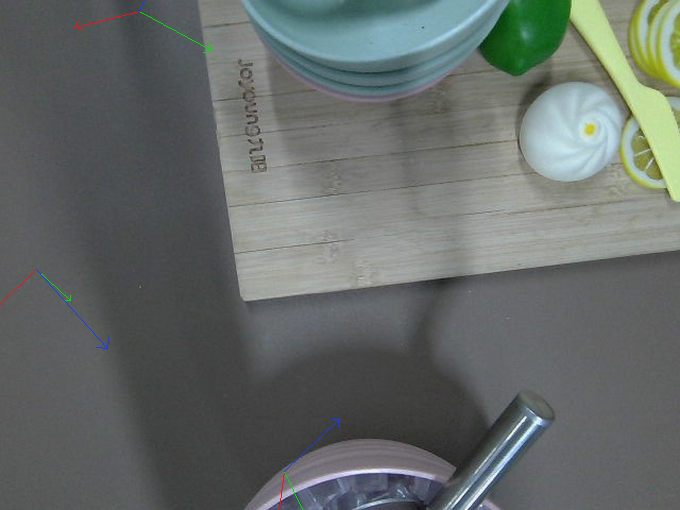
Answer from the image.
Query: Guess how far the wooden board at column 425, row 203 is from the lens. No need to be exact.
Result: 0.33 meters
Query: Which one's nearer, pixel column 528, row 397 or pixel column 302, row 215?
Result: pixel column 528, row 397
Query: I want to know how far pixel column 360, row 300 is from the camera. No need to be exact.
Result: 0.35 meters
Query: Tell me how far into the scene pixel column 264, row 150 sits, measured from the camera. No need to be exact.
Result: 0.32 meters
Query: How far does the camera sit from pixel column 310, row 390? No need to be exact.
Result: 0.35 meters
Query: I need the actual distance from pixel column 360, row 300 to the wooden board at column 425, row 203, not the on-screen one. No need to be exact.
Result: 0.08 meters
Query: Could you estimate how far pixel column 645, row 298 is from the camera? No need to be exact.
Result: 0.35 meters
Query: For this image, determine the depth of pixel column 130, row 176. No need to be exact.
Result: 0.33 meters
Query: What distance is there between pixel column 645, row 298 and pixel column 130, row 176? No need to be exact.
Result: 0.37 meters
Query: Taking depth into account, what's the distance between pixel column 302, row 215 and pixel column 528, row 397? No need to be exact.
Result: 0.17 meters
